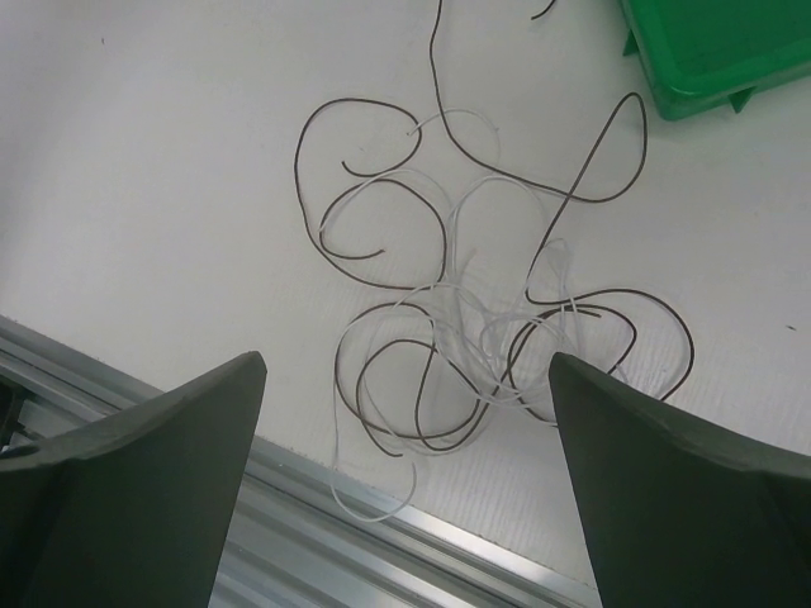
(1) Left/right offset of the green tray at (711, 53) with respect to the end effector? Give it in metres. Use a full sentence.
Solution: The off-center distance of the green tray at (711, 53) from the gripper centerline is 0.190 metres right.
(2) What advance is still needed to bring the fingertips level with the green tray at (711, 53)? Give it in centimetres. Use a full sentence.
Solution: Along the tool axis, the green tray at (711, 53) sits beyond the tool tip by 23.4 centimetres.
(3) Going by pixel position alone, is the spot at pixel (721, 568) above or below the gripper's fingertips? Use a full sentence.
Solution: In the image, the spot at pixel (721, 568) is below the gripper's fingertips.
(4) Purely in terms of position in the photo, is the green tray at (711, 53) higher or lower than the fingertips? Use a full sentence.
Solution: In the photo, the green tray at (711, 53) appears higher than the fingertips.
